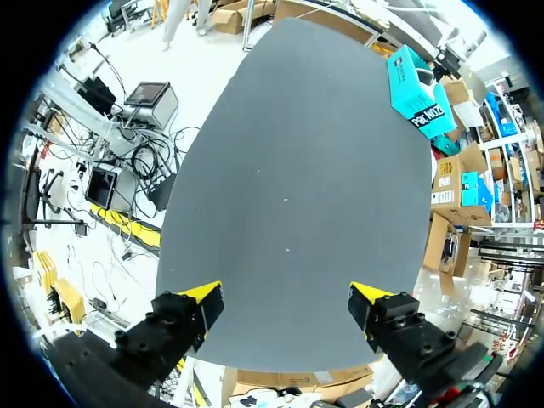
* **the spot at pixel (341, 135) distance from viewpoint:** 0.373 m
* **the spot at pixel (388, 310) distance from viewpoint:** 0.060 m
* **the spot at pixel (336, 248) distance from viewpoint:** 0.361 m
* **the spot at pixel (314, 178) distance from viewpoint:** 0.354 m
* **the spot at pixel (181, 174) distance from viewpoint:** 0.298 m
